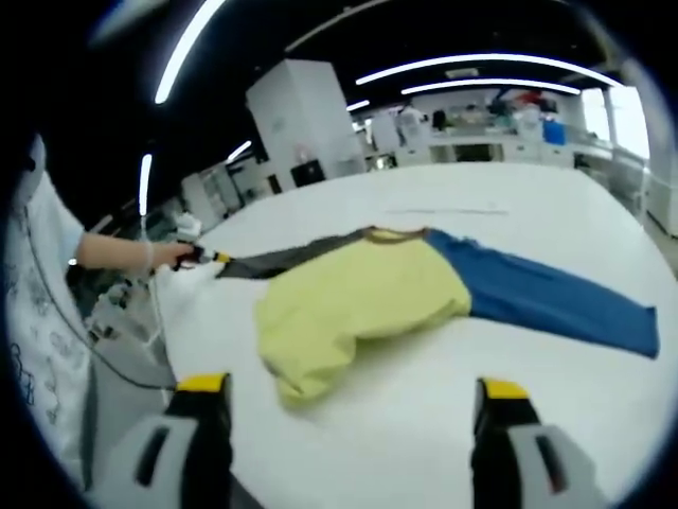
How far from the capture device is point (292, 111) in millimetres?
2267

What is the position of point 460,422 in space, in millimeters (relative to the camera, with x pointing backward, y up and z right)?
(-134, -119, 89)

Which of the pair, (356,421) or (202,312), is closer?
(356,421)

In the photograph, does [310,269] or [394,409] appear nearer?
[394,409]

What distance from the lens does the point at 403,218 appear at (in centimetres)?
48.9

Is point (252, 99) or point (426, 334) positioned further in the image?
point (252, 99)

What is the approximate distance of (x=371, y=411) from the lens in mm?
170

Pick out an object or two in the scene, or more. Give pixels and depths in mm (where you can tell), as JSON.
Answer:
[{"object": "blue sleeve", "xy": [551, 297]}, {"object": "white table", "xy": [510, 212], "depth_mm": 371}, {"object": "dark grey sleeve", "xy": [286, 255], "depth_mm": 507}]

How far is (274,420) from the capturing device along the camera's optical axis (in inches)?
7.20

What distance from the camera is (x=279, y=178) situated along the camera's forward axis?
3045 millimetres

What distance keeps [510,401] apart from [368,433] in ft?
0.435

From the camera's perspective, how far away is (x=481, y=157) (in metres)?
2.419

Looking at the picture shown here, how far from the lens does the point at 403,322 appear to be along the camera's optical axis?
8.10 inches

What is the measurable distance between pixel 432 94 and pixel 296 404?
7028 mm

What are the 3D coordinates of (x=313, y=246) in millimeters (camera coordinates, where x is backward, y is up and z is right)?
(-497, 65, -83)

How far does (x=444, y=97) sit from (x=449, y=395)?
276.00 inches

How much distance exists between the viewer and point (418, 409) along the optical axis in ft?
0.518

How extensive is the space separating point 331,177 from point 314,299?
2.745m
